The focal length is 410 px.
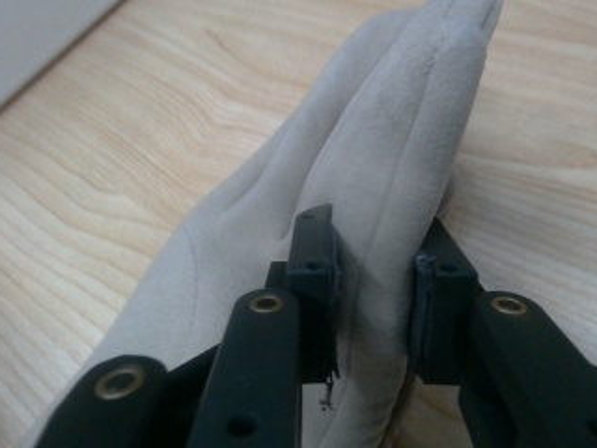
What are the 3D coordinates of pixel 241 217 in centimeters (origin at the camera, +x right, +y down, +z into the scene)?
(-1.9, -0.2, 14.2)

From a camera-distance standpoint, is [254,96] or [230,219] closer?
[230,219]

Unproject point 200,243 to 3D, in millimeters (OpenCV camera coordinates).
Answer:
(-33, 7, 142)

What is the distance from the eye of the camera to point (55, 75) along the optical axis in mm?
229

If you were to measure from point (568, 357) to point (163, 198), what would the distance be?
14.9 cm

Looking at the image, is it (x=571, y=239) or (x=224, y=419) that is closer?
(x=224, y=419)

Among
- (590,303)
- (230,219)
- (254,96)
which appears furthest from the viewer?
(254,96)

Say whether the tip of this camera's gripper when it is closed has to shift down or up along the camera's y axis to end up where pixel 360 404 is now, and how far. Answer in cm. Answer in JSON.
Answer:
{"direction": "down", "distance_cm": 3.2}

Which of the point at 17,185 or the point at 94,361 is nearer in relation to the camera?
the point at 94,361

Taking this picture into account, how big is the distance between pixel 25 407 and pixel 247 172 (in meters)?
0.109

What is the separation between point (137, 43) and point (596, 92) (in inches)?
8.61

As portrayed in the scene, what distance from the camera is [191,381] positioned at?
0.066 meters

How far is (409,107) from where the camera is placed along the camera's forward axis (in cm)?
8.5

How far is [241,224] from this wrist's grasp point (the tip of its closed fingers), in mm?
45

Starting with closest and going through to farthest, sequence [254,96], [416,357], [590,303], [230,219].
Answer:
[416,357] → [590,303] → [230,219] → [254,96]

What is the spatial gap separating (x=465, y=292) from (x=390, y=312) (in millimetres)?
17

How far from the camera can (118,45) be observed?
22.8 cm

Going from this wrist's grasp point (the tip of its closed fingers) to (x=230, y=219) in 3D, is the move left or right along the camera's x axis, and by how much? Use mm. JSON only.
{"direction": "left", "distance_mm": 39}

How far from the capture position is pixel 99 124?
20.0 cm

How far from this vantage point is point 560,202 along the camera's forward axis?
125 millimetres

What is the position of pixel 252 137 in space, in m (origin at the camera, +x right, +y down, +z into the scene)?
(-0.019, -0.036, 0.172)

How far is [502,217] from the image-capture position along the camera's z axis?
5.02 inches

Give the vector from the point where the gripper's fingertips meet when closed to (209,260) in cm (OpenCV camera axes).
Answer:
(-4.5, 0.6, 2.4)

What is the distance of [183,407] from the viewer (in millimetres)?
64

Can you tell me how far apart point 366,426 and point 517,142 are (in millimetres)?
110

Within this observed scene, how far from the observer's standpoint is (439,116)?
0.269 feet

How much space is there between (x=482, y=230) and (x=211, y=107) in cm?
12.7
